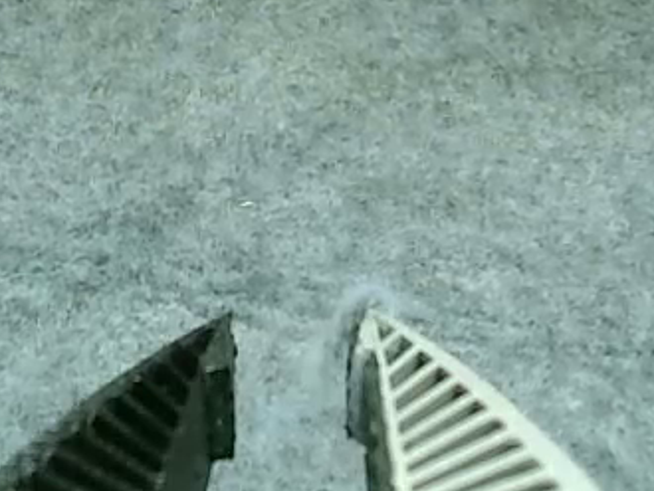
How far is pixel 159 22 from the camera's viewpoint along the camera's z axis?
0.222 m

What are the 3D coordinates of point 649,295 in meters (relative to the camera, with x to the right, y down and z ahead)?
(0.072, 0.011, 0.206)

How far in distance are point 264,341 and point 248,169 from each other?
0.041 meters

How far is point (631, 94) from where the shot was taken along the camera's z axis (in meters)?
0.223

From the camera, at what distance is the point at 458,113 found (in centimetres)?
21.8

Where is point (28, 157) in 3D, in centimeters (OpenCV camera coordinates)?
(-7.1, -2.1, 20.9)

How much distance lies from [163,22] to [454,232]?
0.294 ft

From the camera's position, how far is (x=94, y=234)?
0.669 ft

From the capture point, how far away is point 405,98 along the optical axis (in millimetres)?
219

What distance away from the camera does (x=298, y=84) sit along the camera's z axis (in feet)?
0.716

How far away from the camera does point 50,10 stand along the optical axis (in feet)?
0.727

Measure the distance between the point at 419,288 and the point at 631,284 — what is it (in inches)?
1.89

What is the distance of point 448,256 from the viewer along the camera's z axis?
0.678 feet

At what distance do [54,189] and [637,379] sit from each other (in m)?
0.138

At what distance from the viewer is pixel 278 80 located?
21.8 centimetres

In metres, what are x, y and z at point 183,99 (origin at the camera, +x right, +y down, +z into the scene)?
(-0.035, -0.036, 0.215)

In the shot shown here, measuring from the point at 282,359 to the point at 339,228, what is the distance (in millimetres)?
33
